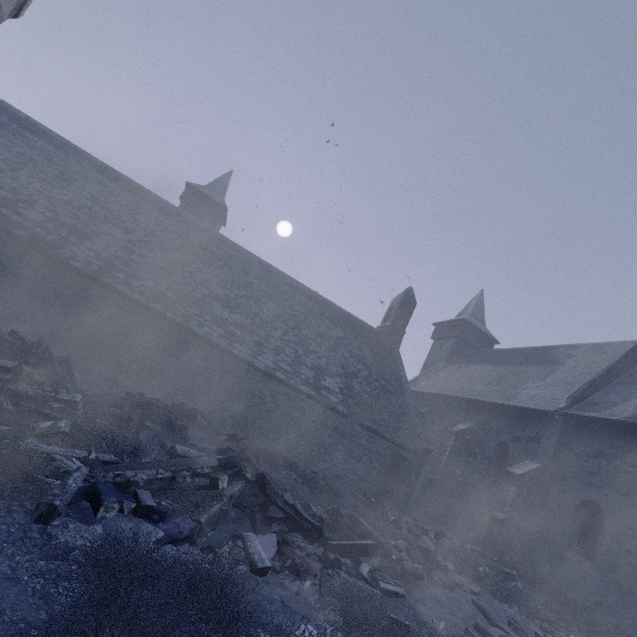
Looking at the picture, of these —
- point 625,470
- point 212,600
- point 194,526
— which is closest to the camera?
point 212,600

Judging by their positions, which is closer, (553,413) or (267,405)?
(267,405)

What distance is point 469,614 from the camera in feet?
22.9

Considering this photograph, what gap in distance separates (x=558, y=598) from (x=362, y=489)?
7443 millimetres

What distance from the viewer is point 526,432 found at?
49.6 ft

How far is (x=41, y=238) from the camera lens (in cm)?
1152

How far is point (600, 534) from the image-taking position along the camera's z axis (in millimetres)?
11281

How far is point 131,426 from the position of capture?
6301mm

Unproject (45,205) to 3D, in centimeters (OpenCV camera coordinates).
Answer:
(-1110, -459, 1295)

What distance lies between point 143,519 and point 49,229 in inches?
497

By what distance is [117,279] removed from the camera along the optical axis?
39.7 ft

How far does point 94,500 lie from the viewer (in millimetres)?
4000

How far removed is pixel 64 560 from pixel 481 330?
30601 millimetres

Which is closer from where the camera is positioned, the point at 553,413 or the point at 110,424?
the point at 110,424

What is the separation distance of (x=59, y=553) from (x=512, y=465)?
1714 cm

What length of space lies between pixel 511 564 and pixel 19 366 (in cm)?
1682

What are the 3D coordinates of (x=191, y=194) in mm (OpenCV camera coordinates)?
(-12047, -11763, 30234)

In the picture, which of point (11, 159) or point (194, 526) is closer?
point (194, 526)

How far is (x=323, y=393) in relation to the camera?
13.8 m

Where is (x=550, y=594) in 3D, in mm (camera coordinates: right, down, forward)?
(8266, 9824, 11328)

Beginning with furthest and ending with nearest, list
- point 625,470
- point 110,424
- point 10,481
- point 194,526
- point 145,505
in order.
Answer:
point 625,470, point 110,424, point 194,526, point 145,505, point 10,481

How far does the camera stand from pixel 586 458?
1270 cm

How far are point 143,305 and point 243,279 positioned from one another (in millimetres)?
6084
